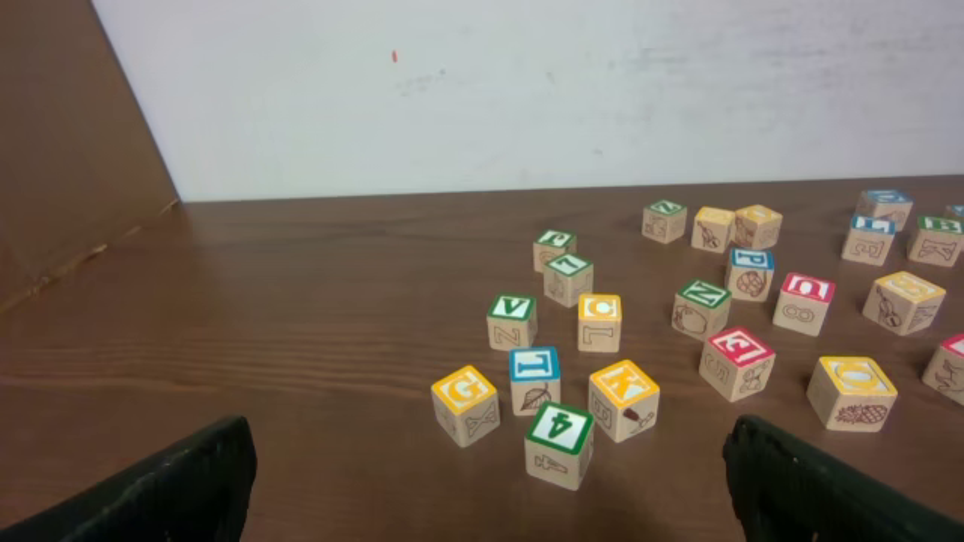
**Question:** Determine the physical width of the yellow block at (x=624, y=383). Use cm. Return JSON.
**Answer:** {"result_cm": 2.8}

**Question:** How far away from the viewer does the yellow block at (x=624, y=383) sit? Use cm. Return JSON.
**Answer:** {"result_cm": 28.6}

